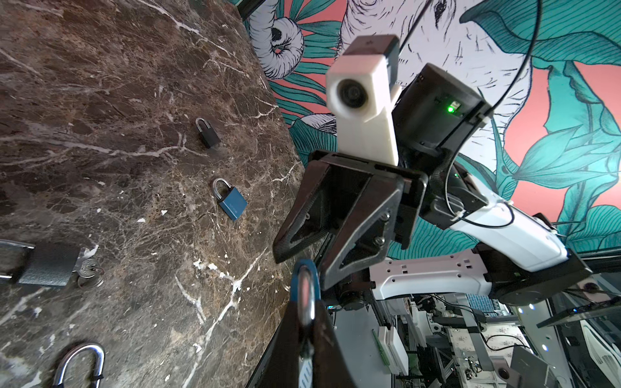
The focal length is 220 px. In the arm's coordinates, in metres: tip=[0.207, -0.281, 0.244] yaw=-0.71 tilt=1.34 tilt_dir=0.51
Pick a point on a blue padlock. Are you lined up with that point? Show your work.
Blue padlock: pixel (231, 202)
Spot straight below the gripper: (84, 348)
Error right in the image ≈ 0.100 m
Error up in the image ≈ 0.199 m
Image right, in the arm's axes = (cos(yaw), sin(yaw)) = (cos(-0.71), sin(-0.71)) = (0.758, -0.652)
Image up, in the arm's axes = (-sin(yaw), cos(yaw)) = (0.652, 0.758)
Move = error right × image right + error up × image up = 0.100 × (0.758, -0.652) + 0.199 × (0.652, 0.758) = (0.206, 0.086) m
New position = tip + move = (0.207, -0.281) + (0.206, 0.086) = (0.413, -0.195) m
Distance to move = √(0.206² + 0.086²) = 0.223 m
Lined up (within 0.02 m)? 0.223 ≥ 0.02, so no
